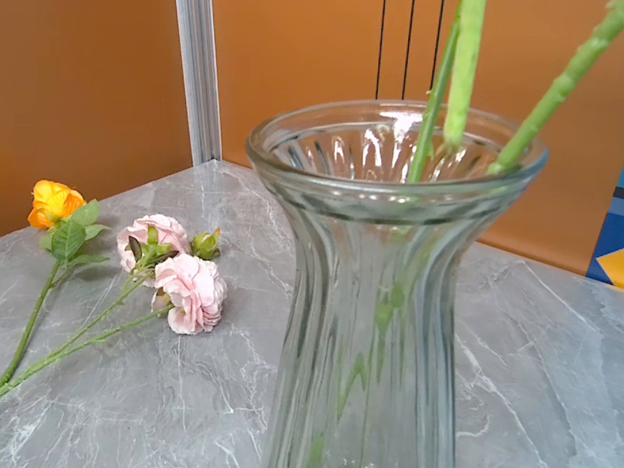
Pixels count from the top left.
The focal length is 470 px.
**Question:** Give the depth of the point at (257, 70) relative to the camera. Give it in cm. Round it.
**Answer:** 75

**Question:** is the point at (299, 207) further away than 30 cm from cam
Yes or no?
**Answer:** No.

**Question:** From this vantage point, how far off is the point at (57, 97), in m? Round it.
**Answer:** 0.64

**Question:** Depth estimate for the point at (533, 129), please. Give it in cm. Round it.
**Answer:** 15

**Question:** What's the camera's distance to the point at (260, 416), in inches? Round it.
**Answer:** 13

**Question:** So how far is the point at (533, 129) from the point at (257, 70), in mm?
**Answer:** 664

